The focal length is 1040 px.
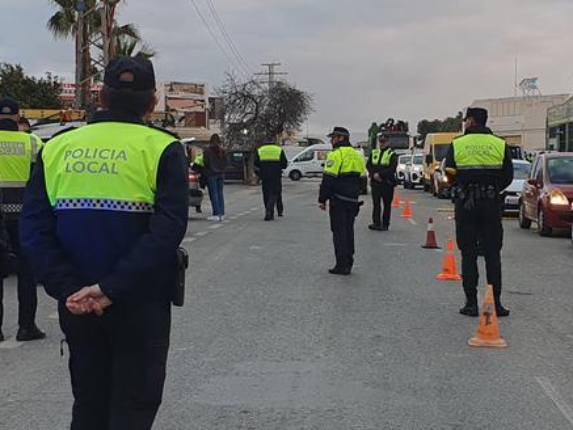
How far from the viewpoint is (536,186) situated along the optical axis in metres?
20.6

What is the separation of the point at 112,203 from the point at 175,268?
0.35 metres

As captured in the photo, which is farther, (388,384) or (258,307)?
(258,307)

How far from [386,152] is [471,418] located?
15008 millimetres

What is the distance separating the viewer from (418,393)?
23.4 ft

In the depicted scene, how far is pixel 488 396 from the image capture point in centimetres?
706

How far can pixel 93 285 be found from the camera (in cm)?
410

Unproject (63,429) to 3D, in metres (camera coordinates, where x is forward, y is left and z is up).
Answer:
(6.26, 1.32, -1.27)

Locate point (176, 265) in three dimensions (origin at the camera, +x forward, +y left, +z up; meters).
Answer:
(4.14, 0.43, -0.20)

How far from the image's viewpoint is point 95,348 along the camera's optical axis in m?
4.20

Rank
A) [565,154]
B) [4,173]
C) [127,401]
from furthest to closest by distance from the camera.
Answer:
[565,154]
[4,173]
[127,401]

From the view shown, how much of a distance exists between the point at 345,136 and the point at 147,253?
39.0 ft

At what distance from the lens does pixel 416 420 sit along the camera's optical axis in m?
6.44

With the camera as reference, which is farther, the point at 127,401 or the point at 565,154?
the point at 565,154

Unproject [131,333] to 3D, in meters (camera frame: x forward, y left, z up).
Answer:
(4.12, 0.60, -0.47)

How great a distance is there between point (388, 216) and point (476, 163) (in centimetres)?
1170

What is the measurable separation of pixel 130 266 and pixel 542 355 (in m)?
5.33

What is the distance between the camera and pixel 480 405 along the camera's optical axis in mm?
6805

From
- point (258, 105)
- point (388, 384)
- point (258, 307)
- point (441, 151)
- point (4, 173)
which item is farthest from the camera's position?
point (258, 105)

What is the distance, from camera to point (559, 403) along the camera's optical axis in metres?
6.88

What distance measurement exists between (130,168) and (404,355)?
4800 millimetres

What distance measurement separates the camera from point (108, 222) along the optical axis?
163 inches

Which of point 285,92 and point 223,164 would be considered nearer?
point 223,164
